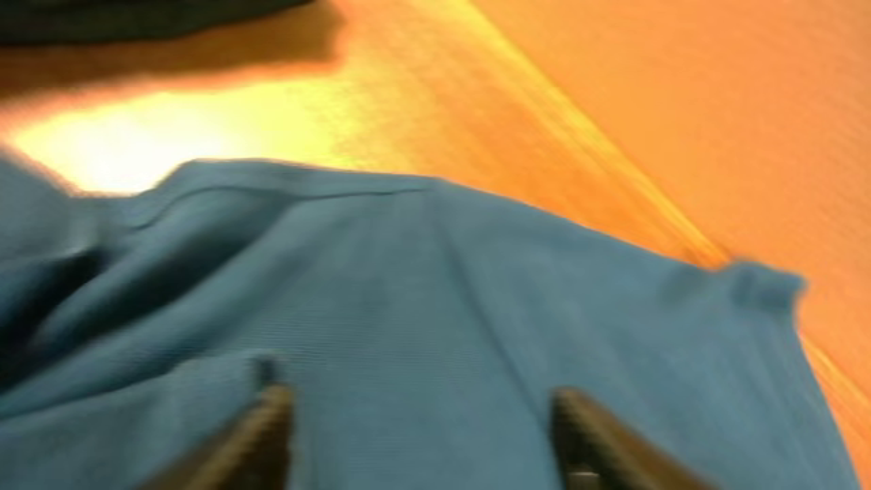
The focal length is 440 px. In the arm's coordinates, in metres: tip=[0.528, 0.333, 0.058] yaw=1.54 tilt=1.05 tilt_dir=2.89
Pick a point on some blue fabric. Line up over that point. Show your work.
Blue fabric: pixel (391, 291)
Spot straight below the gripper: (362, 447)
Error right in the picture ~ 0.006 m
Error up in the picture ~ 0.056 m
Picture right, in the arm's axes = (cos(yaw), sin(yaw)) = (cos(1.54), sin(1.54)) = (0.031, 1.000)
Picture up, in the arm's axes = (-sin(yaw), cos(yaw)) = (-1.000, 0.031)
Move = error right * picture right + error up * picture up = 0.006 * (0.031, 1.000) + 0.056 * (-1.000, 0.031) = (-0.056, 0.008) m
Target = tip + move = (0.528, 0.333) + (-0.056, 0.008) = (0.472, 0.341) m
Distance to move = sqrt((-0.056)**2 + 0.008**2) = 0.057 m
Lined up already (within 0.02 m)? 0.057 >= 0.02, so no
